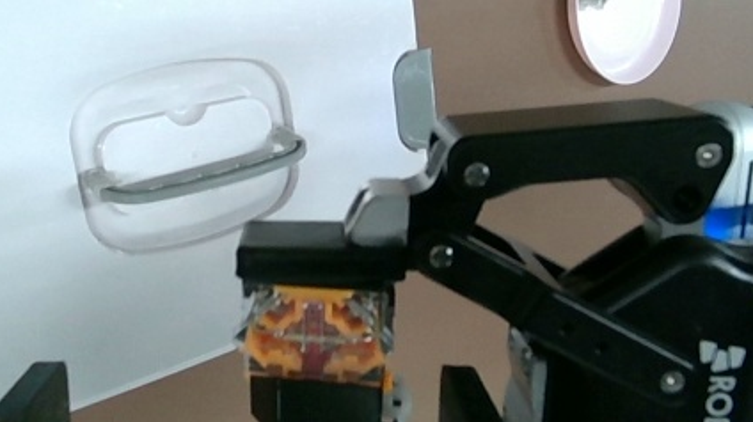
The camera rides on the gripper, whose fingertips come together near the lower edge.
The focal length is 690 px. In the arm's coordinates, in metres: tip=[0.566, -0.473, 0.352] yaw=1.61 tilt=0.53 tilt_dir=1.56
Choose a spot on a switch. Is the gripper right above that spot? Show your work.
Switch: at (320, 398)
Where the gripper would land: (251, 405)
Error right in the picture: about 0.014 m
Error up in the picture: about 0.002 m
Picture right, in the arm's axes = (cos(yaw), sin(yaw)) = (cos(1.61), sin(1.61)) = (-0.039, 0.999)
Picture up, in the arm's axes = (-sin(yaw), cos(yaw)) = (-0.999, -0.039)
Move = error right * picture right + error up * picture up = 0.014 * (-0.039, 0.999) + 0.002 * (-0.999, -0.039) = (-0.003, 0.014) m
Goal = tip + move = (0.566, -0.473) + (-0.003, 0.014) = (0.563, -0.459) m
Distance to move = sqrt((-0.003)^2 + 0.014^2) = 0.014 m
Lined up (within 0.02 m)? 0.014 < 0.02, so yes
